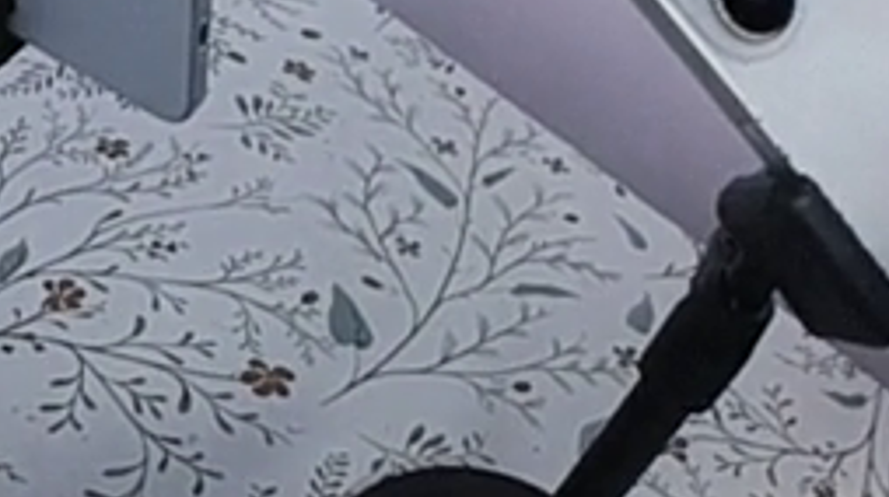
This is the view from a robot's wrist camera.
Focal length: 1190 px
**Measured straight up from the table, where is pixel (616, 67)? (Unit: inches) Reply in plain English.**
Its height is 1.1 inches.

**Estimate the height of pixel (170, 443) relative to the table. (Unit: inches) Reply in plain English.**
It's 0.0 inches up.

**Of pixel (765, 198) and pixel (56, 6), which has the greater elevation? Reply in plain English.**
It's pixel (765, 198).

